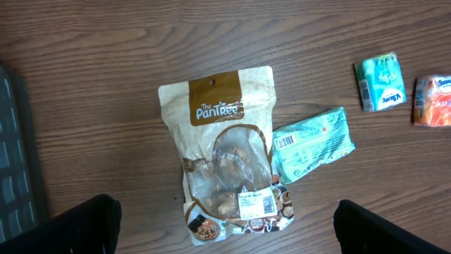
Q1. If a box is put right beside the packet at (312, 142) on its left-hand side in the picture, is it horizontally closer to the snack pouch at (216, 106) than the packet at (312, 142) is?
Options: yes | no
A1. yes

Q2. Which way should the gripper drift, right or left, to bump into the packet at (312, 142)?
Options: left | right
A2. right

